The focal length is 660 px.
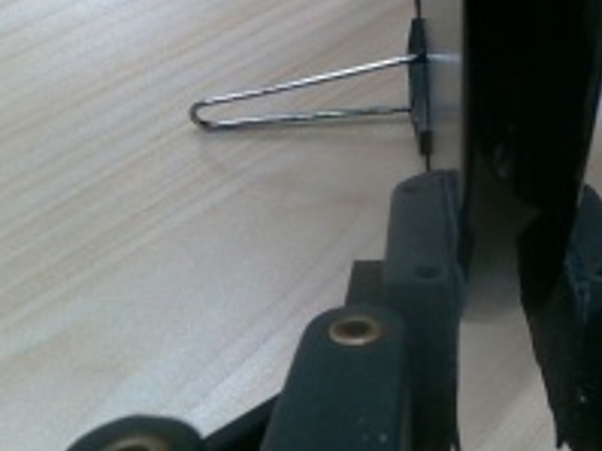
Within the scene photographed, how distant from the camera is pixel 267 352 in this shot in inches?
7.23

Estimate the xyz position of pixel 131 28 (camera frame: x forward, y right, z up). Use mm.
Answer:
(235, -56, 68)

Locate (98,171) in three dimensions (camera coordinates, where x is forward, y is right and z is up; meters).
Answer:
(0.209, -0.059, 0.017)

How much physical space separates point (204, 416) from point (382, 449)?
0.416 ft

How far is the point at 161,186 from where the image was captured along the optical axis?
20.6 cm

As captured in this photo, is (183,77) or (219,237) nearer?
(219,237)

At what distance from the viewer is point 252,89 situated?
0.22 metres

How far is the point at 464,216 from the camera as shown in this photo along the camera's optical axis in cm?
7.6

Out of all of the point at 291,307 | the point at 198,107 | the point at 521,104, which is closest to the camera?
the point at 521,104

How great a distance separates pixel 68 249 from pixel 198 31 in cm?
8.8

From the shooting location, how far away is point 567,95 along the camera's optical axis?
6.2 cm

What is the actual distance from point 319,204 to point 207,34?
0.252ft

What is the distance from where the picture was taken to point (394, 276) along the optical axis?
0.08 meters

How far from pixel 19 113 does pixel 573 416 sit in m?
0.19

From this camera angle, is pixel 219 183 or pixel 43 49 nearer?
pixel 219 183

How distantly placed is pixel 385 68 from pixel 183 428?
18.5 centimetres

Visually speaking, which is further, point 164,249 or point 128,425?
point 164,249

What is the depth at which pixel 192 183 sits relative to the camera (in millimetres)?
207

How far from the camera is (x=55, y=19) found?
0.23 metres

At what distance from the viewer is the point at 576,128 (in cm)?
6.4

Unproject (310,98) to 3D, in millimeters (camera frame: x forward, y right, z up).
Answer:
(223, 4, 43)

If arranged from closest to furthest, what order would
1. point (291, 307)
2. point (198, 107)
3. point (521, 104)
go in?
point (521, 104), point (291, 307), point (198, 107)

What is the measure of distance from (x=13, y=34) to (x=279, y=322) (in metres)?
0.13
